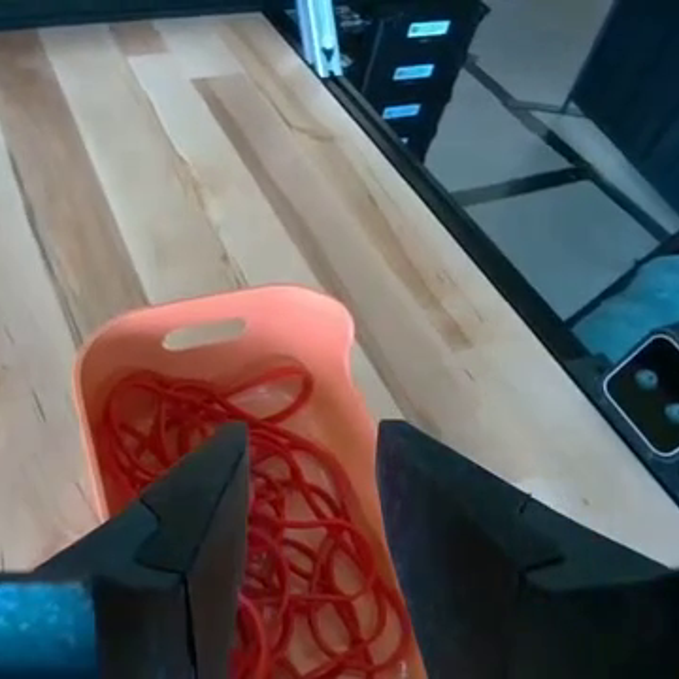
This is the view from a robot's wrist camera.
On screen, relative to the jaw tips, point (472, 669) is lower.
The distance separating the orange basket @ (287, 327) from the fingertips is 13.6 cm.
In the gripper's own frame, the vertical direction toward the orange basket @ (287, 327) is down.
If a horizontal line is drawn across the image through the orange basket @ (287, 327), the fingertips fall below it.
